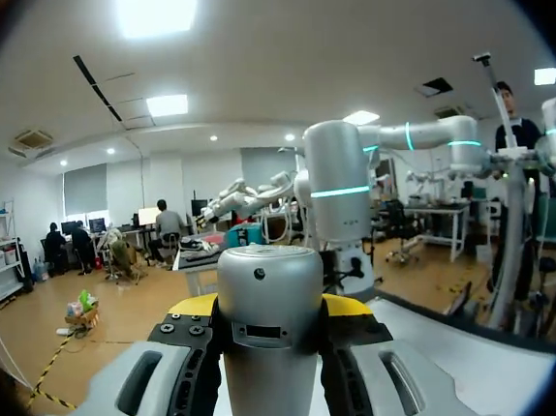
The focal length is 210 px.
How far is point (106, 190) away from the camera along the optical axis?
144.38 inches

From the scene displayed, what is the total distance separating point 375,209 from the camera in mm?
3621

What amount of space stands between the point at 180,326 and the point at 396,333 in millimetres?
500

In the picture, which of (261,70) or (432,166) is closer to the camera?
(261,70)

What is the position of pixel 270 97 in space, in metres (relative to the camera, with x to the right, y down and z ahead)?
(-0.106, -1.715, 2.842)

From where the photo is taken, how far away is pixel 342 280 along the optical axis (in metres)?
0.304

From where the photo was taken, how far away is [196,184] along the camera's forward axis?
4.364m

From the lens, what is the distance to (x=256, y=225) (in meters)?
1.473

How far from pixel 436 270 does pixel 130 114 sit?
193.03 inches

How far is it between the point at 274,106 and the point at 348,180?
3.379m

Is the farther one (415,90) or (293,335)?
(415,90)

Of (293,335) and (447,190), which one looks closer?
(293,335)

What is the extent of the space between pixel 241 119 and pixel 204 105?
0.922 meters

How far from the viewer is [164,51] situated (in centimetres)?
132.1

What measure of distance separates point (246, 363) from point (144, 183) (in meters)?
5.052

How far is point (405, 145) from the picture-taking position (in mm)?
577

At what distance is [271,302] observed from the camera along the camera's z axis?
7.2 cm

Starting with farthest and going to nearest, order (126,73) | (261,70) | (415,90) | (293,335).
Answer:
(415,90), (261,70), (126,73), (293,335)

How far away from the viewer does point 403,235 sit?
8.776 ft

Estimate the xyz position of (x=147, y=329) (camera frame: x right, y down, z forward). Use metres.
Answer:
(-1.253, 1.179, 1.425)

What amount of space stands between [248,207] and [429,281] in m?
2.183

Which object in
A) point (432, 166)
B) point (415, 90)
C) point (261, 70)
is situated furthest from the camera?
point (432, 166)

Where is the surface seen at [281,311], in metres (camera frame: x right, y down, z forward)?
(0.001, 0.040, 0.072)
